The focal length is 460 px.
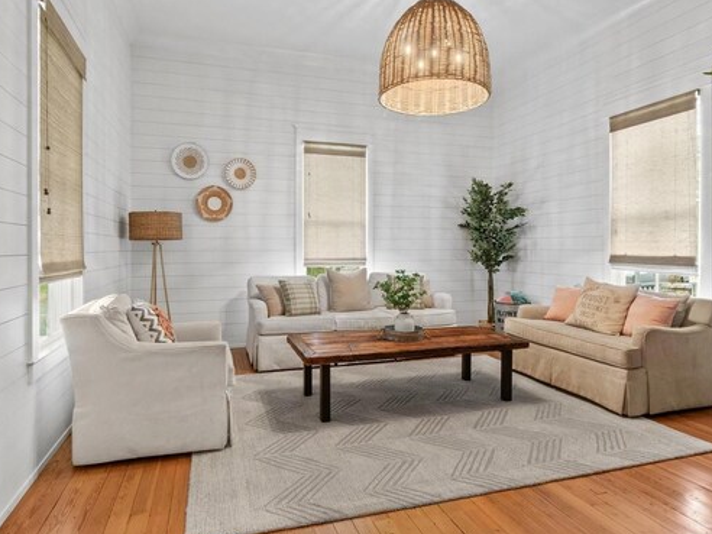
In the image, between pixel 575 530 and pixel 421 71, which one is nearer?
pixel 575 530

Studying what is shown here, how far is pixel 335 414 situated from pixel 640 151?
3604mm

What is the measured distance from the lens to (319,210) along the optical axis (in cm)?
548

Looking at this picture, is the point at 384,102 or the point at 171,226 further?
the point at 171,226

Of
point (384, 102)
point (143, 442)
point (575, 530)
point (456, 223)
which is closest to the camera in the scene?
point (575, 530)

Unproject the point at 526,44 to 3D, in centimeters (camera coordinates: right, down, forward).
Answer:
(186, -246, 517)

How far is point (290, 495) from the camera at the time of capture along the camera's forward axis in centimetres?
216

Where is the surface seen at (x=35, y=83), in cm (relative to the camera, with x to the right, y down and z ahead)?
(-160, -92, 218)

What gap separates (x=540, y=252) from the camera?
5527mm

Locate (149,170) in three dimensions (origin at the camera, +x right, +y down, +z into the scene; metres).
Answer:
(-2.25, -1.06, 4.86)

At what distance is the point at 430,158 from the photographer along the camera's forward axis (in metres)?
6.02

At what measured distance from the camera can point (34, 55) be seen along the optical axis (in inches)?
85.3

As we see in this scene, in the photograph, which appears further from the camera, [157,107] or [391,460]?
[157,107]

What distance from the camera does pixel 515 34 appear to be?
16.2 ft

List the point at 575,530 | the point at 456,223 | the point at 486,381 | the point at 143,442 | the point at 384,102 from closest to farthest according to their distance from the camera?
the point at 575,530 < the point at 143,442 < the point at 384,102 < the point at 486,381 < the point at 456,223

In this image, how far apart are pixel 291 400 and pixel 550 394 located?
6.62 ft

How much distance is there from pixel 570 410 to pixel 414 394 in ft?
3.59

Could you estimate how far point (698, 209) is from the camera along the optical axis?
153 inches

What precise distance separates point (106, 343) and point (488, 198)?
471 cm

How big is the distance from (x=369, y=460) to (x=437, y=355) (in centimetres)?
96

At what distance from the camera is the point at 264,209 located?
5.26 meters

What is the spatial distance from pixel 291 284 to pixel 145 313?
2.10m

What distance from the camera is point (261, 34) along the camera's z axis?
4752 mm
